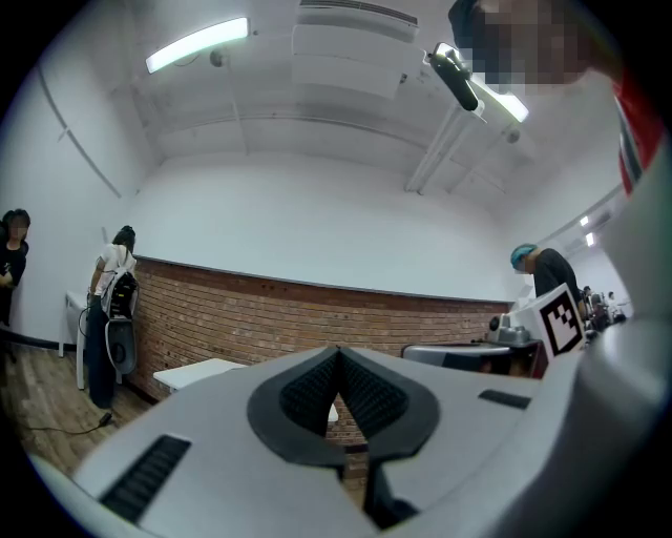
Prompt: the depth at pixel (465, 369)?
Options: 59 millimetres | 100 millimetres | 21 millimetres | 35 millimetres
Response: 100 millimetres

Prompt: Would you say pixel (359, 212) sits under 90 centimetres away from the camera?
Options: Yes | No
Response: No

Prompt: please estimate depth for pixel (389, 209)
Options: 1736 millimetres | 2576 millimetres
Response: 1736 millimetres

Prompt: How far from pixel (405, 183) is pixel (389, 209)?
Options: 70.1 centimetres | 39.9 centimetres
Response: 70.1 centimetres

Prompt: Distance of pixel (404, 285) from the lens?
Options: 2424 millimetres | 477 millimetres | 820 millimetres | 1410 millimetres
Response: 1410 millimetres

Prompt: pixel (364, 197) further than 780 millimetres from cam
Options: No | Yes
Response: Yes

